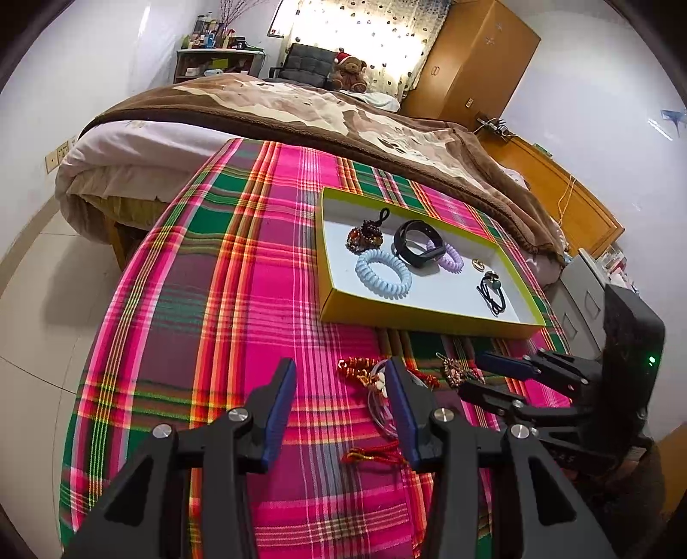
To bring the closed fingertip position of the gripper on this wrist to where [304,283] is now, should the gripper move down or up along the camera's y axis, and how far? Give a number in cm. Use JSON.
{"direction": "up", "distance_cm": 4.5}

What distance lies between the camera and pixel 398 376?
10.1 centimetres

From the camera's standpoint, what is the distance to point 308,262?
228 millimetres

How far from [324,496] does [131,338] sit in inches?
5.88

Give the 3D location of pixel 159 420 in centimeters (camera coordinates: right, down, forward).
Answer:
(-9.9, 6.8, 10.8)

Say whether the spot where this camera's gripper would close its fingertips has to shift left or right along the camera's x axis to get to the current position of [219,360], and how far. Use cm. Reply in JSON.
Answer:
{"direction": "left", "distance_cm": 7.3}

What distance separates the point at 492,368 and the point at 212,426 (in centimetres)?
21.8

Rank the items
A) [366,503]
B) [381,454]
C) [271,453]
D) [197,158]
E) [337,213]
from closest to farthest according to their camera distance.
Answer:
[271,453]
[366,503]
[381,454]
[337,213]
[197,158]

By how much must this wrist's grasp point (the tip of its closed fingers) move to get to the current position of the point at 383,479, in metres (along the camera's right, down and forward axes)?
(0.027, 0.076, 0.000)

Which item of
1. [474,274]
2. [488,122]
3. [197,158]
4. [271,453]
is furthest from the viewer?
[488,122]

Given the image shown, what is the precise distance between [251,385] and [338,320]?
0.08 metres

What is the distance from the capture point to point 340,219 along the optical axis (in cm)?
28.6

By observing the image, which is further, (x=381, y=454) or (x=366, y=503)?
(x=381, y=454)

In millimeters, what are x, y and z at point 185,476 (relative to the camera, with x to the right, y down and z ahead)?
(-49, 58, 59)

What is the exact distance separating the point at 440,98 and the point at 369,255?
2164mm

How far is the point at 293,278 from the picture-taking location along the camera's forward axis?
208 millimetres

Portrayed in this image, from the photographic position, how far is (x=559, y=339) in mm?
315

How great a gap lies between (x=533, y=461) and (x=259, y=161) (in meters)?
0.40

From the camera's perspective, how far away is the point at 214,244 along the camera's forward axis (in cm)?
20.1

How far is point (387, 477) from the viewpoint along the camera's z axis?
13.2 centimetres

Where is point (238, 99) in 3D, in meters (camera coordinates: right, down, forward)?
(-0.328, -0.638, 0.634)

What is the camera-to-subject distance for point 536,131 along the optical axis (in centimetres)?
122.3

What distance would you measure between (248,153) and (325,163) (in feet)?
0.40

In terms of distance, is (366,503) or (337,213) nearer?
(366,503)

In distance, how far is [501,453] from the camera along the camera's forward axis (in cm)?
6.2

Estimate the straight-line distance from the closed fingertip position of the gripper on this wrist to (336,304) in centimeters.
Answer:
5.6

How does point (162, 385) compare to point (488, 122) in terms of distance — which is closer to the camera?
point (162, 385)
